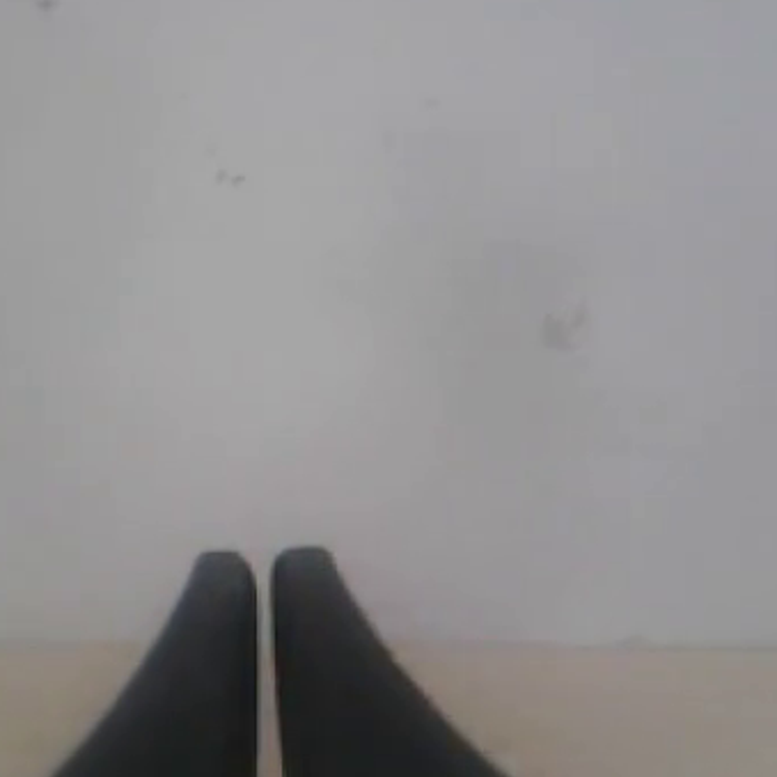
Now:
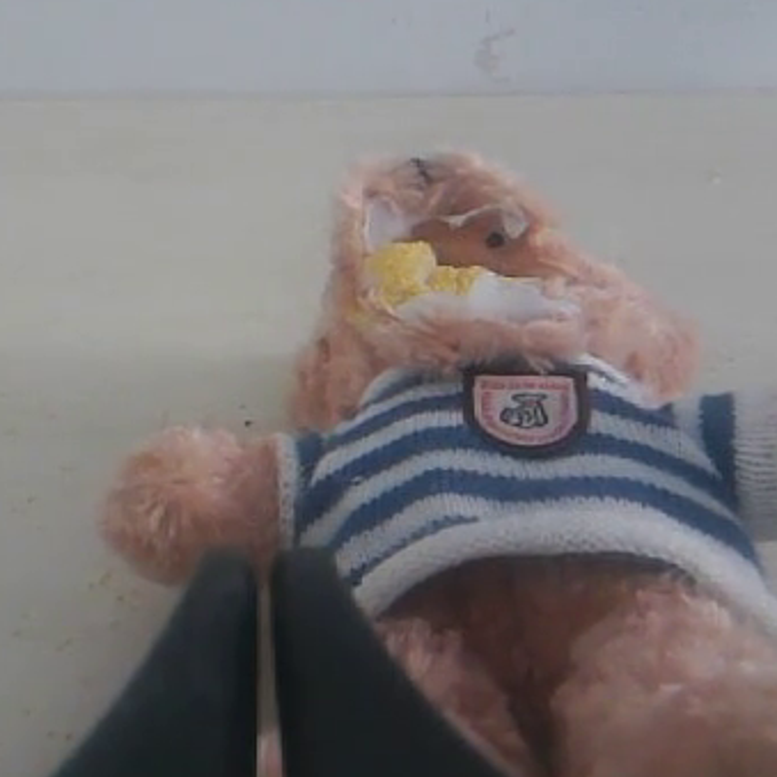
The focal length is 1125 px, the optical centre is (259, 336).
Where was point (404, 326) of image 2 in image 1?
out of view
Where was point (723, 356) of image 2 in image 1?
out of view
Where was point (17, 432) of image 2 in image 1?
out of view
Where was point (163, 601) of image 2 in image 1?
out of view
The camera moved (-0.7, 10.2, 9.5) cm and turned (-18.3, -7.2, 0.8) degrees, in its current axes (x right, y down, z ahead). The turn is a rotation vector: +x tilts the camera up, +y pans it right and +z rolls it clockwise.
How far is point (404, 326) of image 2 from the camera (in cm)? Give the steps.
In image 1: out of view, so can't triangulate
Depth by eye ≈ 31.9 cm
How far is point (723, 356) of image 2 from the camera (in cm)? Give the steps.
In image 1: out of view, so can't triangulate
Depth by eye ≈ 45.1 cm
